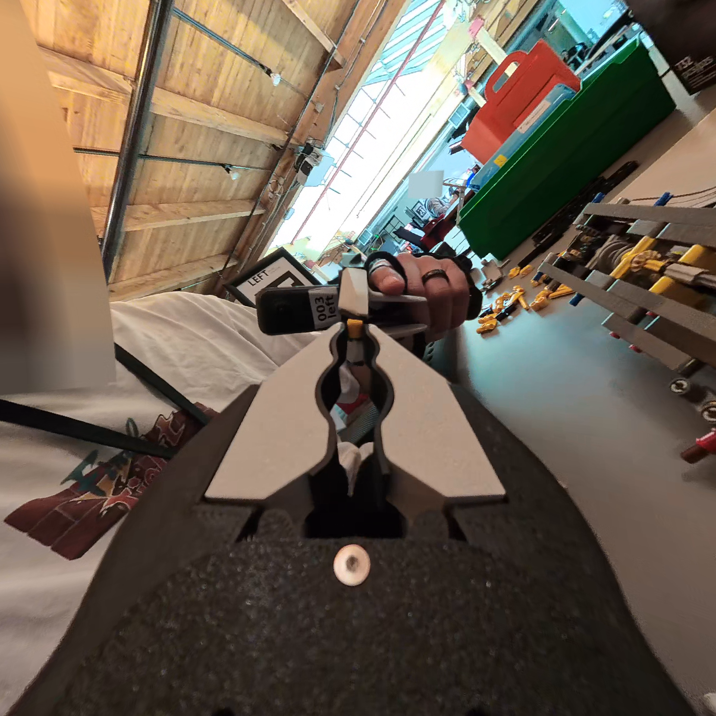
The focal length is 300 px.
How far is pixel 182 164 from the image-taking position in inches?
141.74

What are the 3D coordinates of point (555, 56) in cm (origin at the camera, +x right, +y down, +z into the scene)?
(69.3, -105.9, 105.4)

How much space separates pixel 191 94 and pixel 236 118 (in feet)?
2.047

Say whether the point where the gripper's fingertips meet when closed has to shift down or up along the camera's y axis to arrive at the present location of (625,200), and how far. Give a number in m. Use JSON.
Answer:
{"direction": "up", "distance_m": 0.094}

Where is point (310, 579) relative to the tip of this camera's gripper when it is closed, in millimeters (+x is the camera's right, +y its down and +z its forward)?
(-7, 50, -104)

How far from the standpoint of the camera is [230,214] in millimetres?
4643

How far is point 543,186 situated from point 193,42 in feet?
12.665

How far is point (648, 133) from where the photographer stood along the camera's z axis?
15.78 inches

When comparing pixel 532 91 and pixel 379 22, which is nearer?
pixel 532 91

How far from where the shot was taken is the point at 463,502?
63mm

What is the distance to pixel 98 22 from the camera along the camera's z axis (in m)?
2.091

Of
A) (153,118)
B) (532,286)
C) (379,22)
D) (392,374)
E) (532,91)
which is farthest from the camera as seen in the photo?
(379,22)

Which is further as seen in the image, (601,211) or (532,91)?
(532,91)

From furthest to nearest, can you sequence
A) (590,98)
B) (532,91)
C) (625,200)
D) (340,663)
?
(532,91)
(590,98)
(625,200)
(340,663)

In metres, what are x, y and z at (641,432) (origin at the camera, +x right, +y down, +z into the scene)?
(0.136, 0.036, 0.144)

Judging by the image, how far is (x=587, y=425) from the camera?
0.170 meters

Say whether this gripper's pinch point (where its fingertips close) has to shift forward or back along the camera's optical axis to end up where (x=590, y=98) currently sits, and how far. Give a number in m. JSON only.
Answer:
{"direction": "forward", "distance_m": 0.241}

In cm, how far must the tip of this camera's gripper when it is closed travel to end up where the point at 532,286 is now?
29.7

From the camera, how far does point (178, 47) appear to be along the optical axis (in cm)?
263.2

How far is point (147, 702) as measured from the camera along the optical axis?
3.7 centimetres

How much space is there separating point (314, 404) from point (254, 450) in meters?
0.021

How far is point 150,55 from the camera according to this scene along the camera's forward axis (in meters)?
2.230

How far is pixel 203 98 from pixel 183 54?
0.494 meters

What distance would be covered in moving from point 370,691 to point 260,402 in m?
0.066

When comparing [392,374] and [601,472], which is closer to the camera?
[392,374]

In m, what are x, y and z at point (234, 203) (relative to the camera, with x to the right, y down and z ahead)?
(-2.024, -2.532, 4.933)

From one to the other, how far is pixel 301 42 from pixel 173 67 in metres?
1.824
